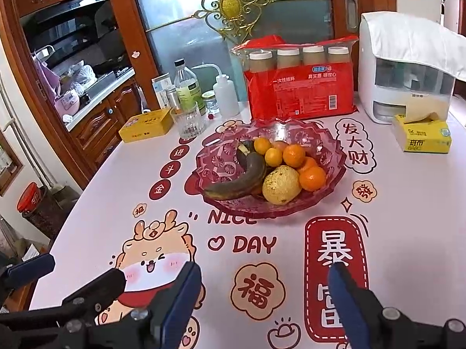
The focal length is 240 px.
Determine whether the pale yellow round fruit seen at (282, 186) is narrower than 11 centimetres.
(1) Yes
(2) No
(1) Yes

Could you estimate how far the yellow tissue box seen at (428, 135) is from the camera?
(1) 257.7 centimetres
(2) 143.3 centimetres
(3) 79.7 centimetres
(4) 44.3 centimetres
(4) 44.3 centimetres

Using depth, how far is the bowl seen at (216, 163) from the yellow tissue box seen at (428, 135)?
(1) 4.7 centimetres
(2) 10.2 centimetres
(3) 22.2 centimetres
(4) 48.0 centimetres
(4) 48.0 centimetres

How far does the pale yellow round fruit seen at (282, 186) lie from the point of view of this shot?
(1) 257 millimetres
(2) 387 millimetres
(2) 387 millimetres

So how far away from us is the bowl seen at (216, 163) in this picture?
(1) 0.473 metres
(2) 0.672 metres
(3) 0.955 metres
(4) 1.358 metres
(1) 0.473 metres

